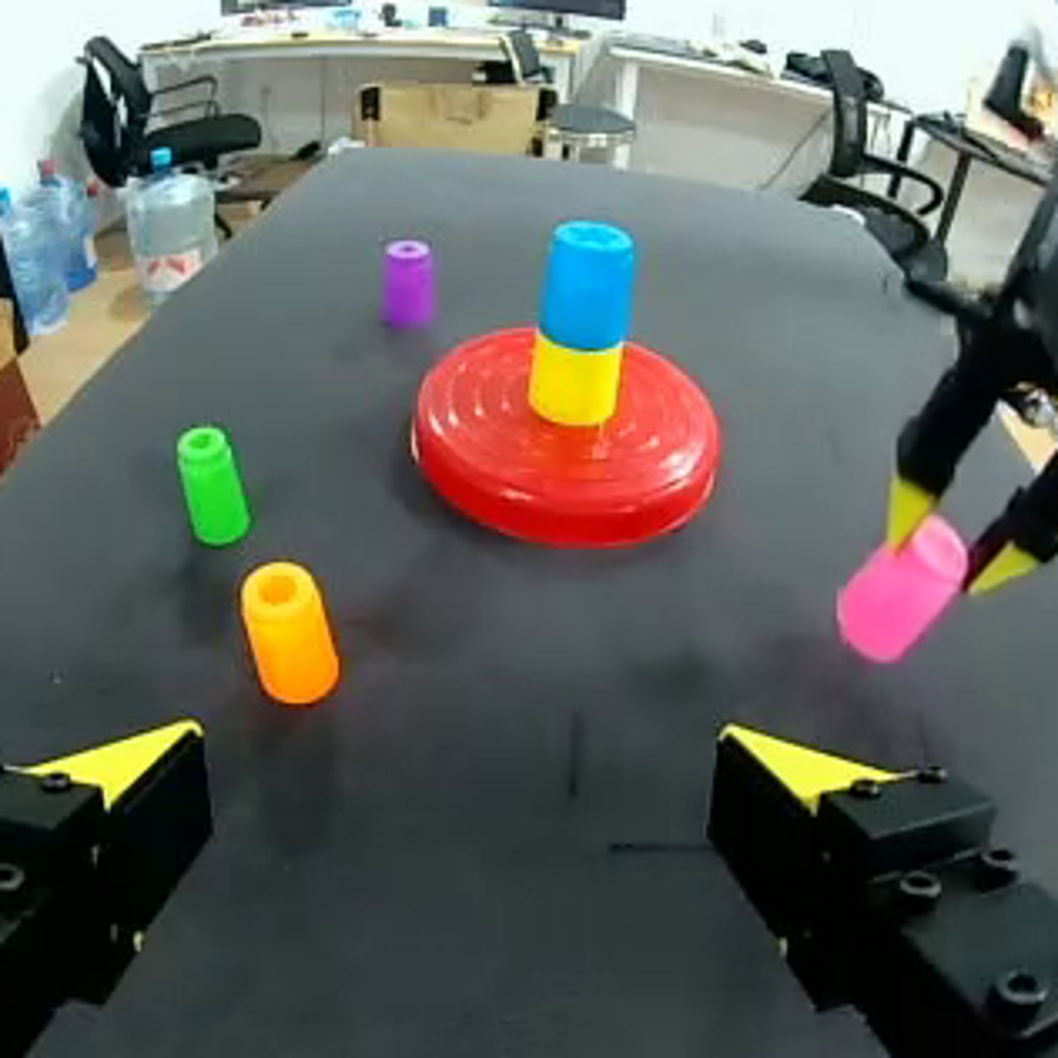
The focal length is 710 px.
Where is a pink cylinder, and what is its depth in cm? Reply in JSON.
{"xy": [909, 584], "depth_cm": 24.5}
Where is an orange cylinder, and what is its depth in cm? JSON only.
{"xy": [282, 604], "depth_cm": 25.0}
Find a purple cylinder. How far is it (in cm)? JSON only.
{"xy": [410, 266], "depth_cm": 47.9}
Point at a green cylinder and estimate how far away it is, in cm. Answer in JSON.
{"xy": [215, 500], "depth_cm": 31.3}
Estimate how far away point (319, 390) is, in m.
0.437
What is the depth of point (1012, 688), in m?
0.269
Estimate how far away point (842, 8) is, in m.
2.226
